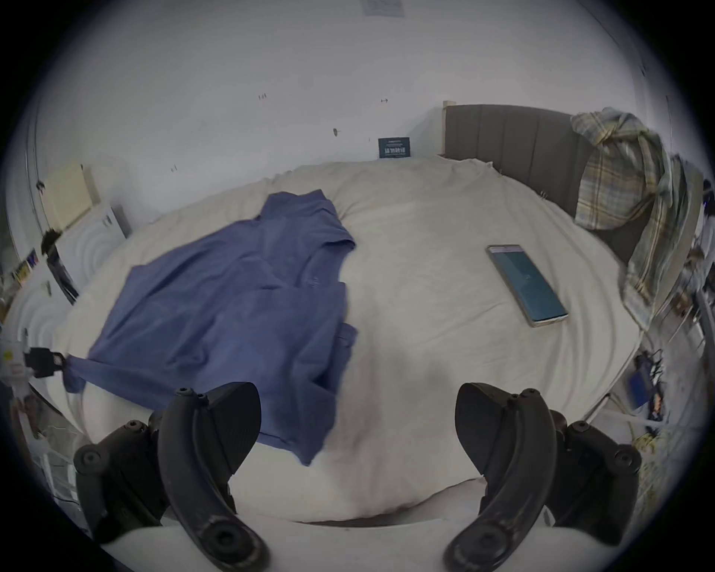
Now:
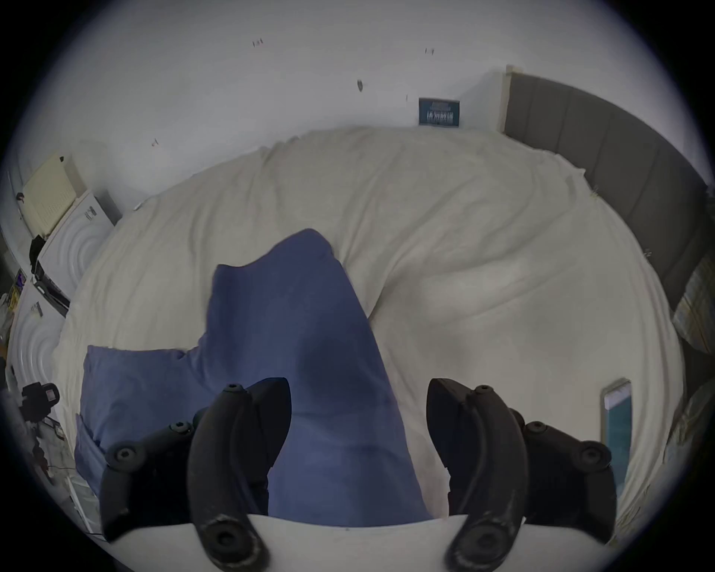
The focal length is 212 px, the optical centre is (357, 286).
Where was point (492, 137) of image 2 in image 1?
[432, 159]
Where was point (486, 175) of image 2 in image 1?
[412, 177]
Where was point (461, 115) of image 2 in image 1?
[411, 147]
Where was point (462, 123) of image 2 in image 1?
[413, 154]
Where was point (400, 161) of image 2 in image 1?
[359, 177]
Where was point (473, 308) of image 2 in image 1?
[386, 216]
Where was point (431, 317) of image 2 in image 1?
[365, 220]
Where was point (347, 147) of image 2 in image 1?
[327, 174]
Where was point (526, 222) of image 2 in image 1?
[428, 191]
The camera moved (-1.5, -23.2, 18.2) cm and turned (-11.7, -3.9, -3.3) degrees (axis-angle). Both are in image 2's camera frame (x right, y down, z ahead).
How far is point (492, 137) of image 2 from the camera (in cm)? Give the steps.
In image 1: (432, 159)
Lens distortion: too large to triangulate
Depth ~ 49.0 cm
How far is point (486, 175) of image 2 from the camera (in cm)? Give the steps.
In image 1: (412, 177)
Lens distortion: too large to triangulate
Depth ~ 32.3 cm
